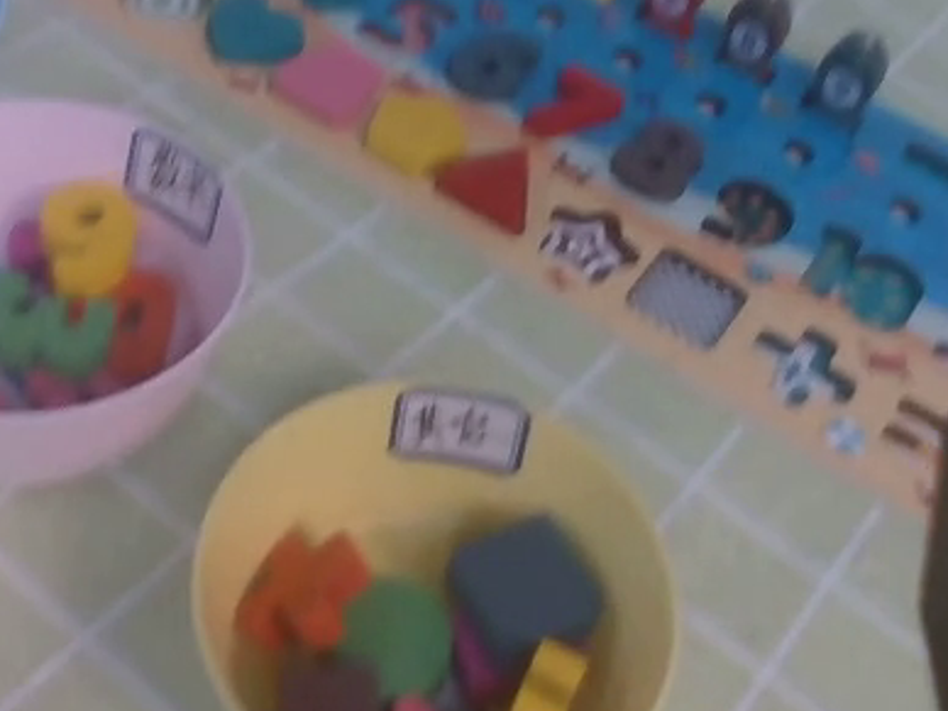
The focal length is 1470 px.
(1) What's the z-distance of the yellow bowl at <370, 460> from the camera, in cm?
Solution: Approx. 42.4 cm
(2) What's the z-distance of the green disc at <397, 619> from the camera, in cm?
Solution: Approx. 39.7 cm
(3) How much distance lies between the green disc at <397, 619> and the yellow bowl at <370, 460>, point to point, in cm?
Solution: Approx. 4.8 cm
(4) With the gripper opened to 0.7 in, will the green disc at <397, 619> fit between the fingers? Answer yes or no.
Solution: No
